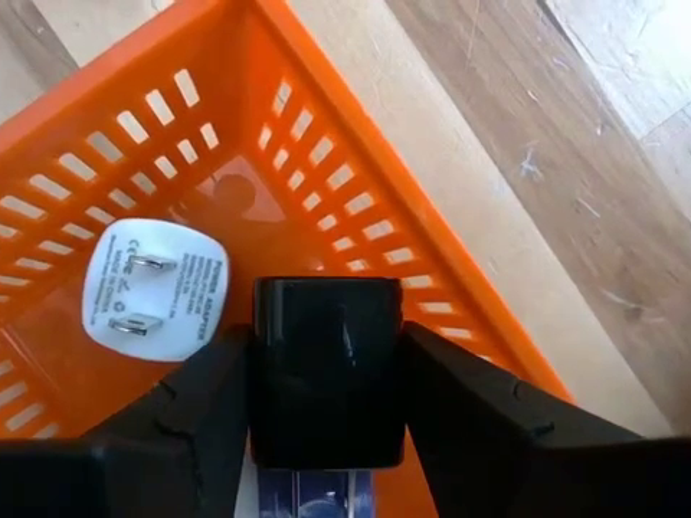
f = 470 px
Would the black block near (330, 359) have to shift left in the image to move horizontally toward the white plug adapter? Yes.
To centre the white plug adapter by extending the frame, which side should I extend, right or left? Left.
